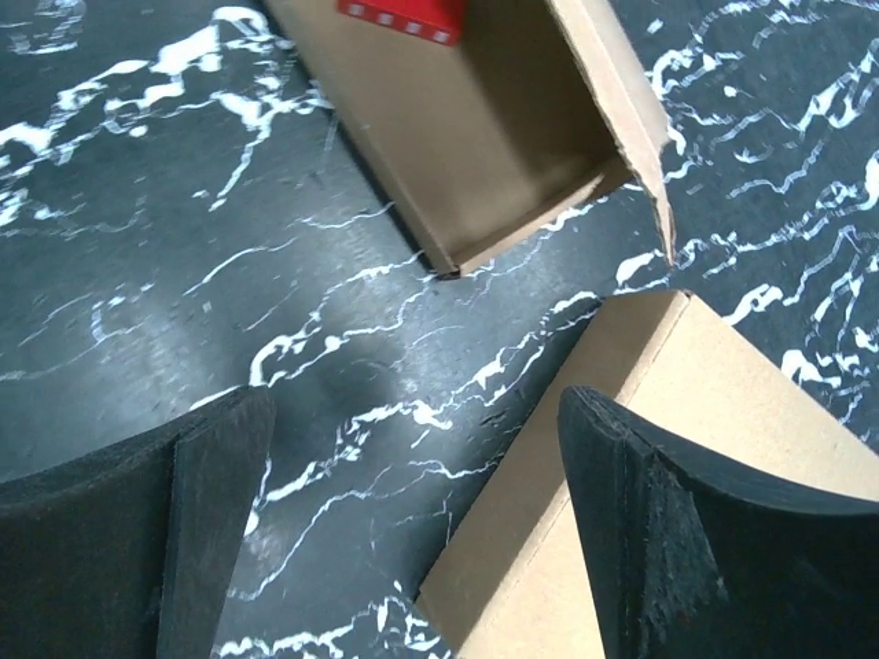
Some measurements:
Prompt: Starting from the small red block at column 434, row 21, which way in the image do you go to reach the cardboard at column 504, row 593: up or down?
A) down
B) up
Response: A

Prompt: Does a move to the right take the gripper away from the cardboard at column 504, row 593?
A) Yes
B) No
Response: B

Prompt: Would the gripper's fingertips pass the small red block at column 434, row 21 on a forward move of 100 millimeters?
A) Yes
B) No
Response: B

